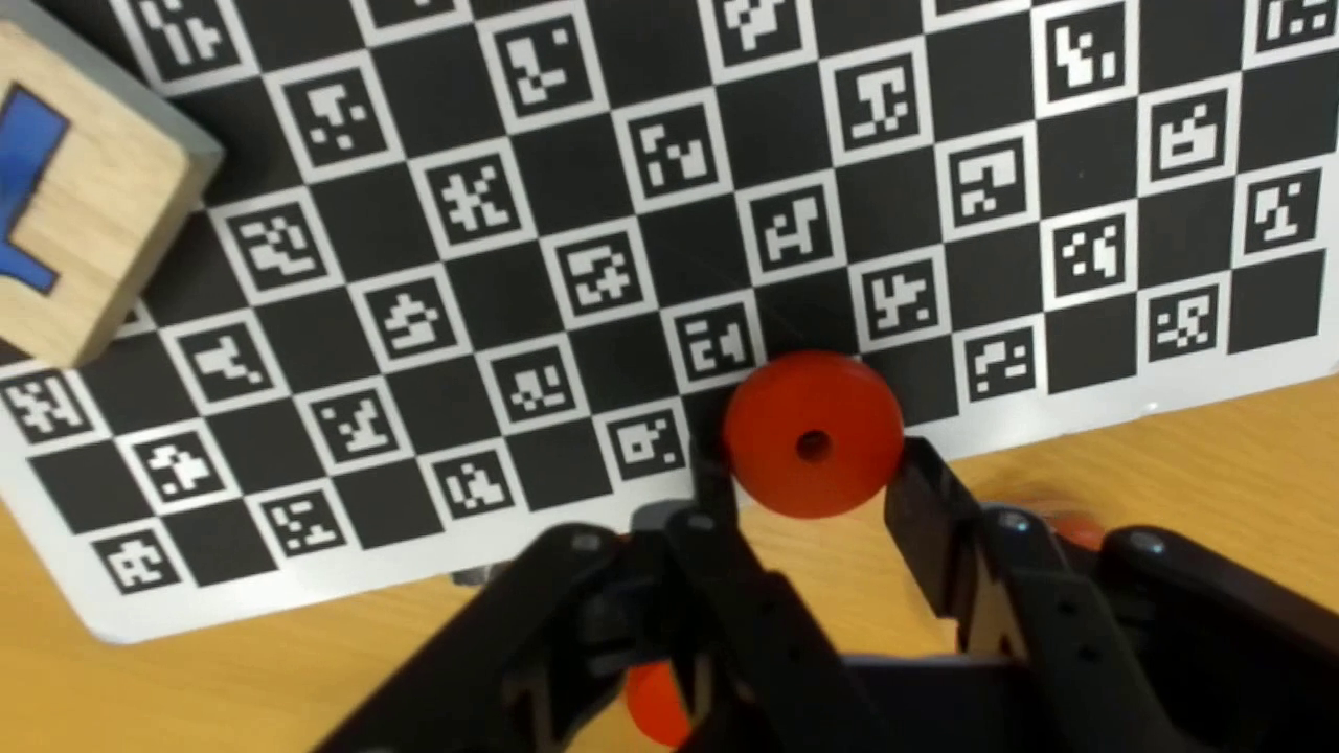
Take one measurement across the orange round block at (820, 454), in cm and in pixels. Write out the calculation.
Real span ≈ 3.6 cm
Endpoints: (789, 354), (839, 514)
Span in pixels = √((839 − 789)² + (514 − 354)²) = 168 px
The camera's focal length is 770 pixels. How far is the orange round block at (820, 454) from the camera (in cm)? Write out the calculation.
Distance = focal length × real span / span in pixels = 770 × 3.6 / 168 = 16.5 cm
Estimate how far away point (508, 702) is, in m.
0.089
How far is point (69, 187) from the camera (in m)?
0.132
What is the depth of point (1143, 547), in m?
0.116
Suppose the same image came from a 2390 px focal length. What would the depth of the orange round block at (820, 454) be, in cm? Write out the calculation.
Distance = focal length × real span / span in pixels = 2390 × 3.6 / 168 = 51.2 cm
